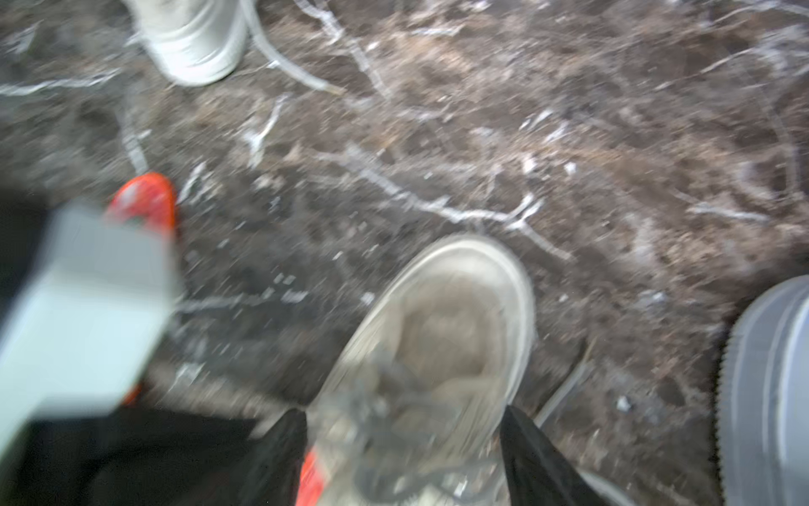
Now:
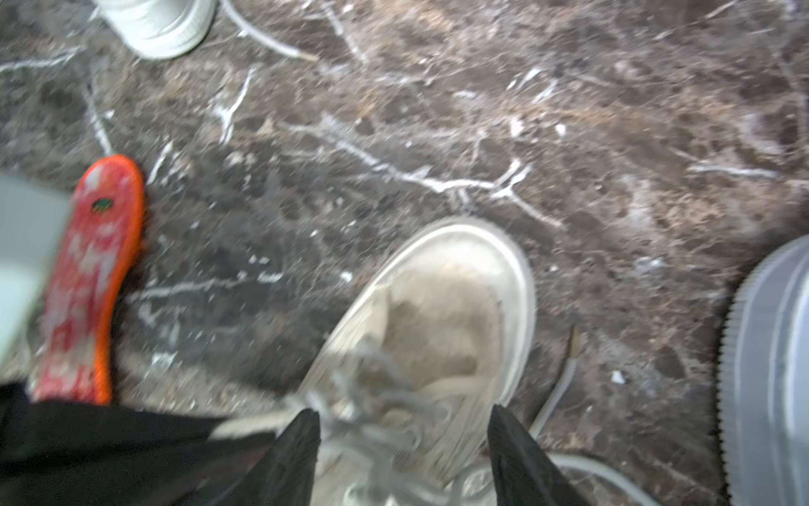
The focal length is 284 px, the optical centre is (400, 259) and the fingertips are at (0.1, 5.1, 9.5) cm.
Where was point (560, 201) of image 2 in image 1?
[569, 234]
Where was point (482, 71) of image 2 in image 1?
[497, 111]
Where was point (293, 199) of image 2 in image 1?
[318, 222]
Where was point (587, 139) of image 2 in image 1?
[594, 178]
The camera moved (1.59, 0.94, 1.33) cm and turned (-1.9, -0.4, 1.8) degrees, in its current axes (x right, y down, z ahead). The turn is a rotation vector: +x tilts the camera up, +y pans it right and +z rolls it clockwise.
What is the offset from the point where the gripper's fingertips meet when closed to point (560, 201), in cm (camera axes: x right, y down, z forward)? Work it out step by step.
In image 1: (569, 234)
Lens distortion: small, but non-square pixels can throw off triangulation
Estimated depth ~ 19.5 cm
Right of the camera ~ 11.0 cm
Down from the camera ~ -3.8 cm
From the fingertips = (right, down, depth) - fingertips = (11.0, -3.8, 19.5) - (0.1, 5.1, 9.5) = (10.9, -8.9, 10.0) cm
Between the fingers? no
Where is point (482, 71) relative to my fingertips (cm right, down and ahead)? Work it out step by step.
In image 1: (497, 111)
Lens distortion: small, but non-square pixels can throw off triangulation
Estimated depth ~ 22.4 cm
Right of the camera ~ 6.5 cm
Down from the camera ~ -13.8 cm
From the fingertips = (right, down, depth) - fingertips = (6.5, -13.8, 22.4) - (0.1, 5.1, 9.5) = (6.4, -18.9, 12.9) cm
Between the fingers? no
